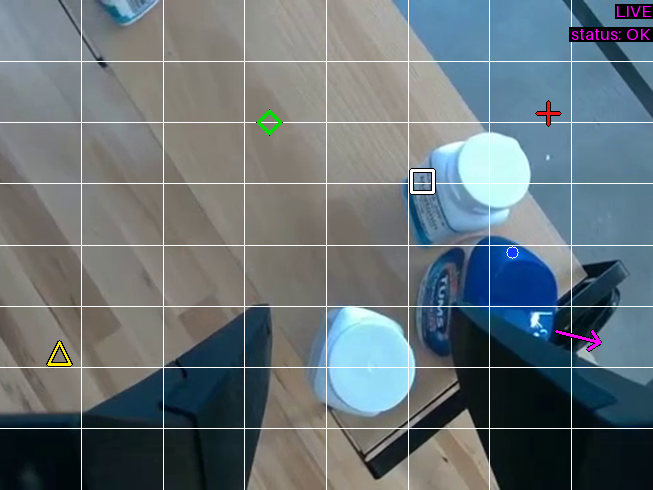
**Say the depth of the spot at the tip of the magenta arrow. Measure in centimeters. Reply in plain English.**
Roughly 140.1 centimetres from the viewpoint.

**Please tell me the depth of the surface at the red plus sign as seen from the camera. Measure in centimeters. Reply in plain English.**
Maybe 151.9 centimetres.

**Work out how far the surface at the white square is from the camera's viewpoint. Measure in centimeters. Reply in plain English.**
I'd estimate 25.7 centimetres.

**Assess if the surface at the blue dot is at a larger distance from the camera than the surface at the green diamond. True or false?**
False.

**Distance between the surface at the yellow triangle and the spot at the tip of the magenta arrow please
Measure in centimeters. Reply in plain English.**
They're about 152.2 centimetres apart.

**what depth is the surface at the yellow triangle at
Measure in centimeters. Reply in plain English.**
Looks like 38.6 centimetres.

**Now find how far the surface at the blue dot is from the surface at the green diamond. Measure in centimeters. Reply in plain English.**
It's about 17.4 centimetres.

